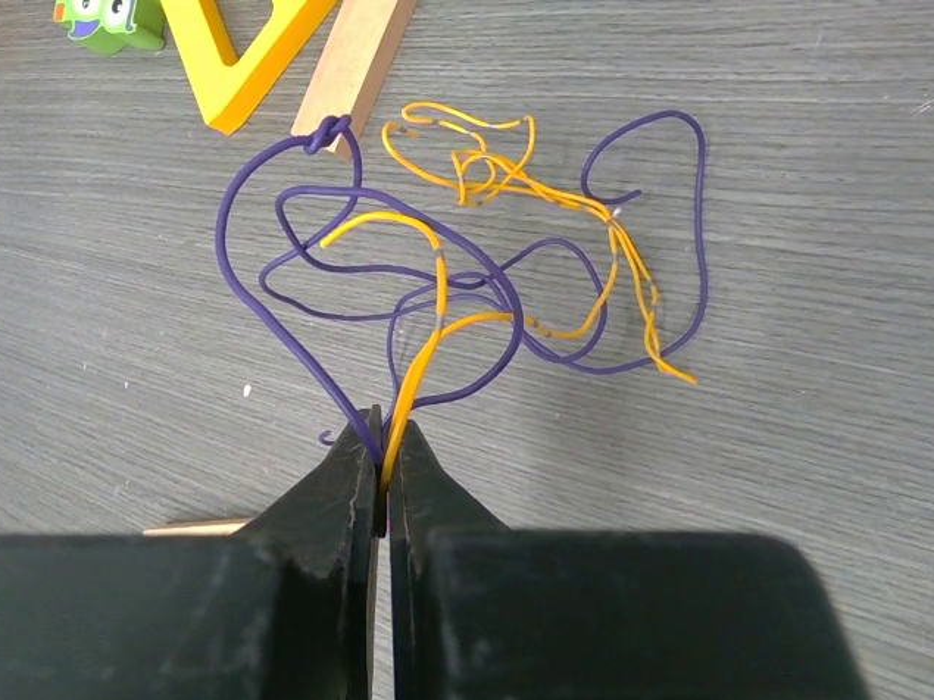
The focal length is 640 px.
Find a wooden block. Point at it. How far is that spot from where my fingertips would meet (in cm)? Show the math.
Where the fingertips would meet: at (383, 427), depth: about 14.9 cm
Wooden block: at (330, 88), depth: about 26.0 cm
Ahead = object depth - fingertip depth = 26.0 - 14.9 = 11.1 cm
Right of the fingertips: about -2.4 cm
Down from the fingertips: about -12.6 cm
Distance = sqrt(ahead^2 + right^2 + down^2) = sqrt(11.1^2 + (-2.4)^2 + (-12.6)^2) = 17.0 cm
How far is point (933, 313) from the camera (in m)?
0.178
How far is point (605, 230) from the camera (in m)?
0.220
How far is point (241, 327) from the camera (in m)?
0.294
